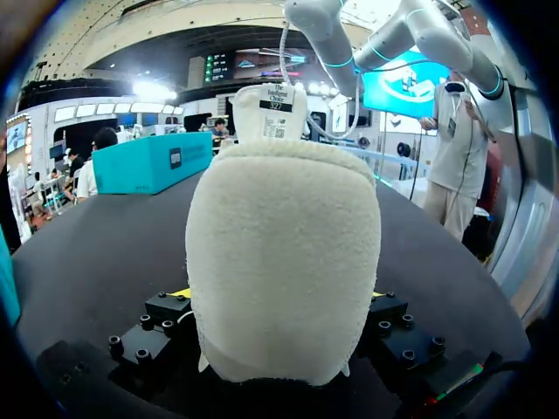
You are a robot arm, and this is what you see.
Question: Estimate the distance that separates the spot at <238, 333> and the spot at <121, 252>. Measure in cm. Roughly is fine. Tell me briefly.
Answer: The distance from the spot at <238, 333> to the spot at <121, 252> is 23 cm.

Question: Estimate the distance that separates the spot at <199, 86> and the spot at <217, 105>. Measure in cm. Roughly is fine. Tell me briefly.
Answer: The distance from the spot at <199, 86> to the spot at <217, 105> is 102 cm.

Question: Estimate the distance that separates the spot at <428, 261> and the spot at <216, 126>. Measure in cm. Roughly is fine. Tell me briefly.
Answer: The distance from the spot at <428, 261> to the spot at <216, 126> is 414 cm.

